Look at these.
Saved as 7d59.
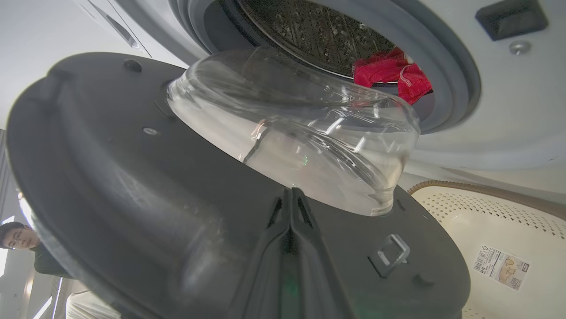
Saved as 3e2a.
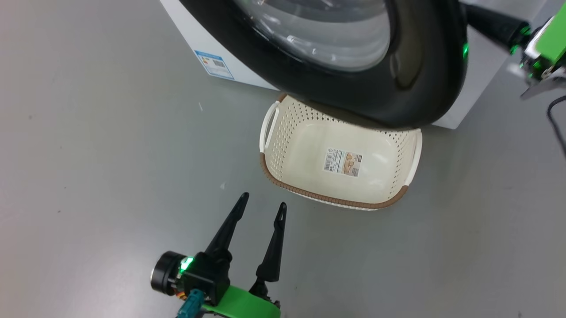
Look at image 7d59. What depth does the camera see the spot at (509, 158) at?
Around 23.4 cm
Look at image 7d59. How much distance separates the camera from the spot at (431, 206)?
Around 47.5 cm
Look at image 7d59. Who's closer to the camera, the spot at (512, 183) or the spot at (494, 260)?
The spot at (512, 183)
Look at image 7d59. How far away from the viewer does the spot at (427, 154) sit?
Around 37.4 cm
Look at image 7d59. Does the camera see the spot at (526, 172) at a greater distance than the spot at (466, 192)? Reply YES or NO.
NO
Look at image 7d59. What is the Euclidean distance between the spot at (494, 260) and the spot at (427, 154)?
Around 26.0 cm
